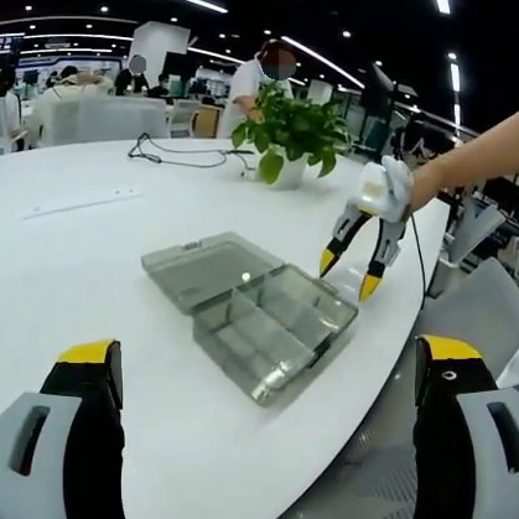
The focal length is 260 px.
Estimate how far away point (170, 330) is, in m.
0.26
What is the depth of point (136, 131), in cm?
104.5
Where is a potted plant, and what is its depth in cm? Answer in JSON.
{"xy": [297, 135], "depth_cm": 69.7}
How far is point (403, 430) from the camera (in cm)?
16.9
